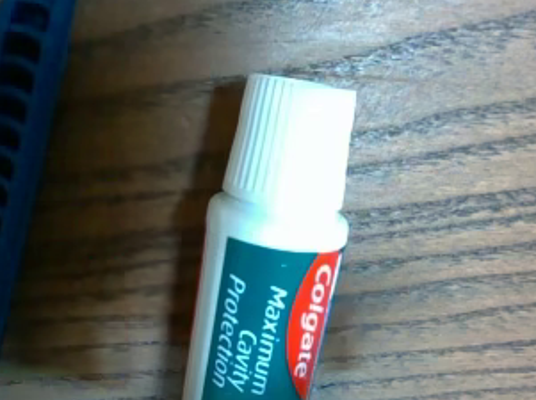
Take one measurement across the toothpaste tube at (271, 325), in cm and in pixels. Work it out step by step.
Real span ≈ 2.0 cm
Opposite edges: (194, 313), (324, 334)
Span in the image = sqrt((324 - 194)^2 + (334 - 313)^2) = 132 px
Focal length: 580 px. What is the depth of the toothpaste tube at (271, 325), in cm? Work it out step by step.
Distance = focal length * real span / span in the image = 580 * 2.0 / 132 = 8.8 cm
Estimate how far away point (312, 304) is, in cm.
8.7
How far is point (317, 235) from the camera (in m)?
0.083
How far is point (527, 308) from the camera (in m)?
0.113
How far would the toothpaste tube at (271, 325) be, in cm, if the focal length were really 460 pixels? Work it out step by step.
Distance = focal length * real span / span in the image = 460 * 2.0 / 132 = 7.0 cm
